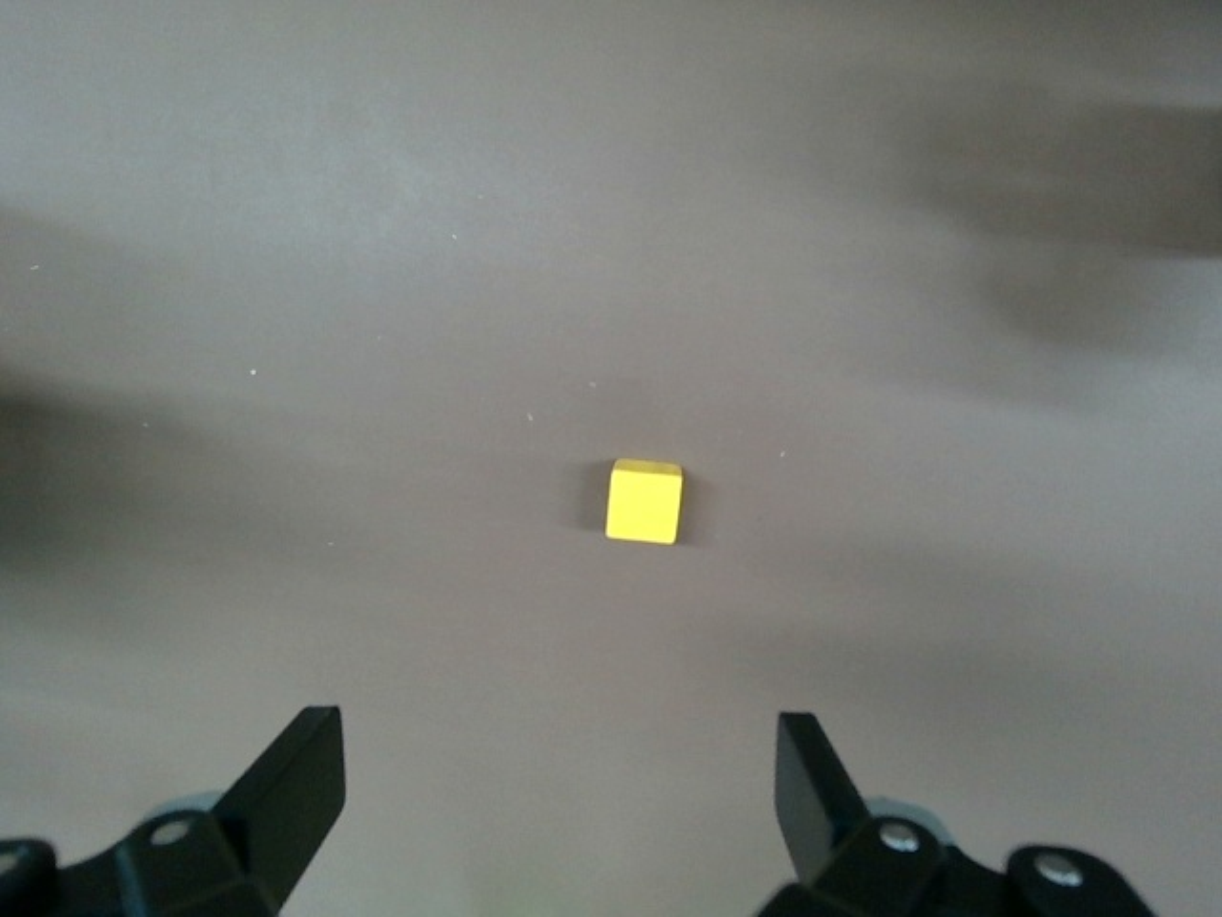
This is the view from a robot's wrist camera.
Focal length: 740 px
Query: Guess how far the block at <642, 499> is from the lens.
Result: 52.5 cm
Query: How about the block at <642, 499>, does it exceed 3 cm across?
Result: Yes
